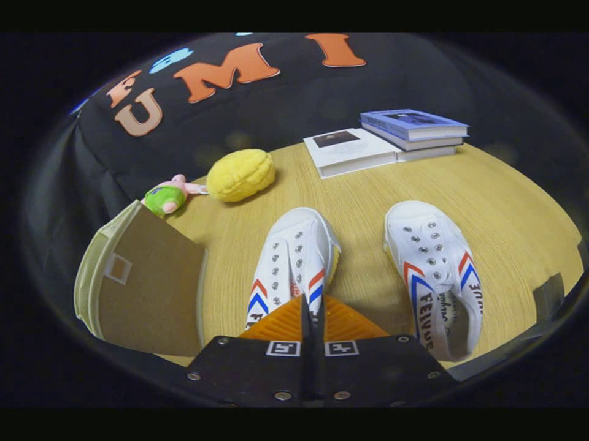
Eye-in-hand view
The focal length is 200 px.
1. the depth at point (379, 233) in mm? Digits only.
241
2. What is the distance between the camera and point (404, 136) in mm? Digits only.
324
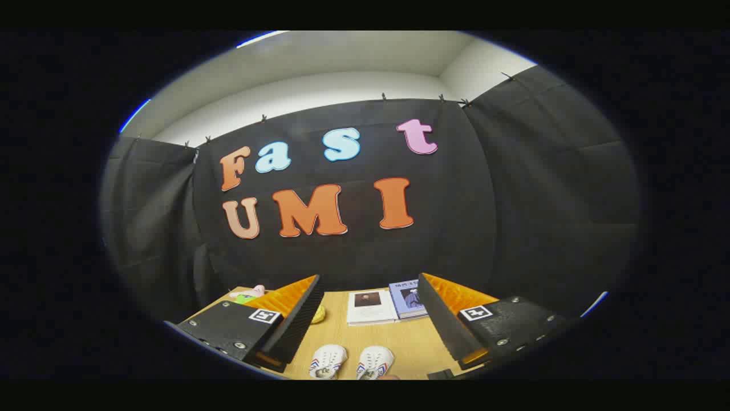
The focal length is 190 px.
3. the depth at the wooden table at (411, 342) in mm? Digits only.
455
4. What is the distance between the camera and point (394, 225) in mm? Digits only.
916
